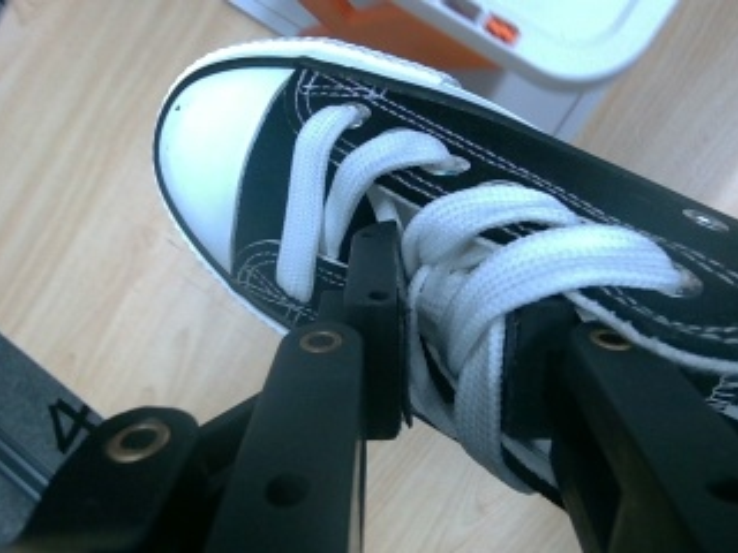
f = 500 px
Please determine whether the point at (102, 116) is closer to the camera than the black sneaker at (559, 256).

No.

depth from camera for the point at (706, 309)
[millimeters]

In this image, the depth of the point at (706, 309) is roughly 83 millimetres.

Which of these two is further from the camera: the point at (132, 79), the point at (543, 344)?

Given the point at (132, 79) and the point at (543, 344), the farther one from the lens is the point at (132, 79).

